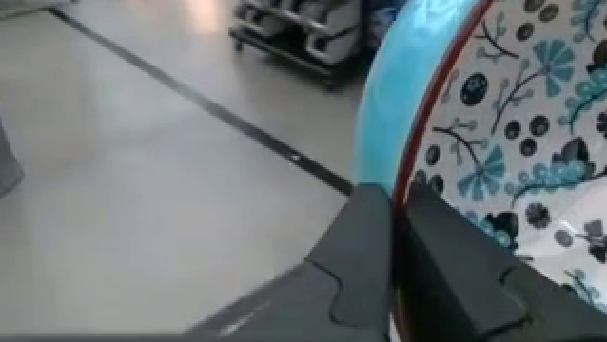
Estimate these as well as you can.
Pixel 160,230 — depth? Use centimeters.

About 219.3 centimeters

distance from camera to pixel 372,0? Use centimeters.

About 304.0 centimeters

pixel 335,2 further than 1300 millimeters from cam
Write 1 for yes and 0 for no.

1

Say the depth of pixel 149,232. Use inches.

About 86.1 inches

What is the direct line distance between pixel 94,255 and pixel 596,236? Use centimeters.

About 210.0 centimeters

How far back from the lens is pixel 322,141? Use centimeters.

About 264.1 centimeters

